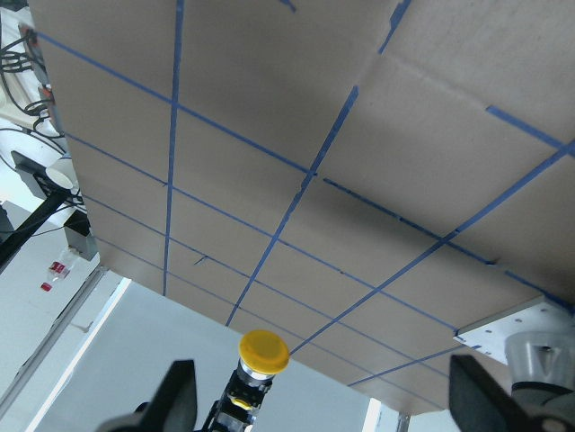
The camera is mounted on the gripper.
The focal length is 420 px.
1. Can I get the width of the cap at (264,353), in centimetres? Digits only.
4.7
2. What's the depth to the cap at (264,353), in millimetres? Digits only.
386
